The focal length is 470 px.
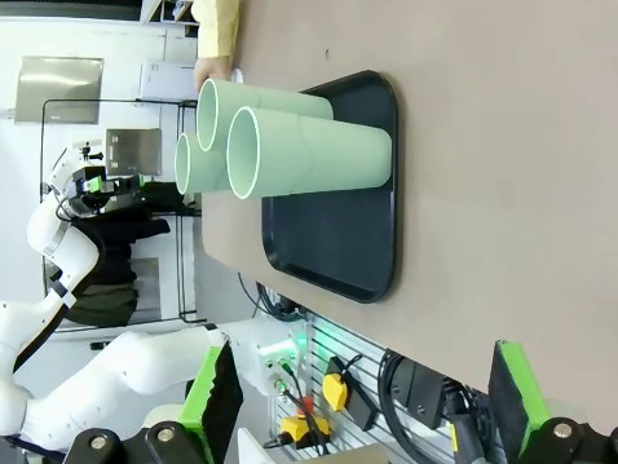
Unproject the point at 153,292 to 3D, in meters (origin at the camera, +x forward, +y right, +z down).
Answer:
(4.295, -1.492, 0.577)

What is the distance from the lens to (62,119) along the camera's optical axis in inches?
143.06

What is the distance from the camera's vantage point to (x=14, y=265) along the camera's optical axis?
11.791ft

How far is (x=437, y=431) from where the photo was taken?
64.8cm

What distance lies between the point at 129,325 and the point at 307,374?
12.098 feet

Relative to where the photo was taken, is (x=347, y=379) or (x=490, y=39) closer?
(x=490, y=39)

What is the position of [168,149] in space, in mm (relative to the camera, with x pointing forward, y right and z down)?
(4177, -1308, -757)

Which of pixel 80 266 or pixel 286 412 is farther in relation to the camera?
pixel 286 412

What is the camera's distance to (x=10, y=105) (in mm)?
3376

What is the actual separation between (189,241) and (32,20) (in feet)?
8.41

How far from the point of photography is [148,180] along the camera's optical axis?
4.11m

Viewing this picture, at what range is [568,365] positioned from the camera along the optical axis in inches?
12.26

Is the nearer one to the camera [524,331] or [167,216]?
[524,331]

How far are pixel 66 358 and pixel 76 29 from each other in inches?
117.65

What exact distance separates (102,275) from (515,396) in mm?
4133

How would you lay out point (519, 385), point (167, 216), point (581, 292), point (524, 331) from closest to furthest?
point (519, 385)
point (581, 292)
point (524, 331)
point (167, 216)

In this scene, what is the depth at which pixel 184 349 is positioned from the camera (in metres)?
0.91

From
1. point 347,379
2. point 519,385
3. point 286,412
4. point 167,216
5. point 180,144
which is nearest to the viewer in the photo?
point 519,385

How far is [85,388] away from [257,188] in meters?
0.66

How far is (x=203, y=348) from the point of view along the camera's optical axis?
93.6cm

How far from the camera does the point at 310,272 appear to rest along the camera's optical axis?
658mm

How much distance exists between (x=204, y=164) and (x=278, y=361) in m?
0.52

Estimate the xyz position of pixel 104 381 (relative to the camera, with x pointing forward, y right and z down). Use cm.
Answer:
(83.0, -40.6, 29.1)
